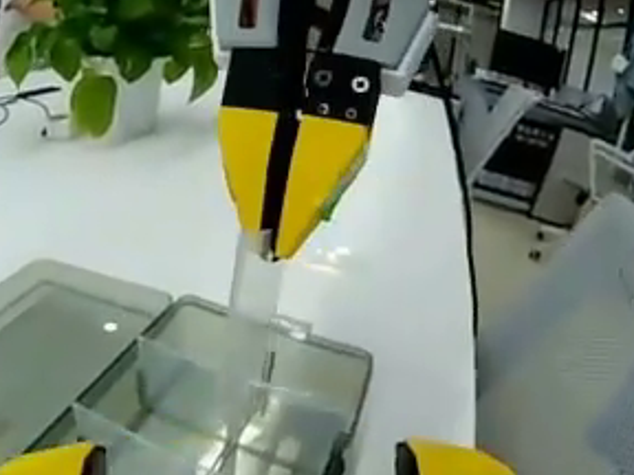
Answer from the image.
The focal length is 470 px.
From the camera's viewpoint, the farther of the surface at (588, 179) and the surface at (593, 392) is the surface at (588, 179).
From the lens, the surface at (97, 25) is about 53.5cm away.
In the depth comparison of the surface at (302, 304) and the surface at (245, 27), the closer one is the surface at (245, 27).
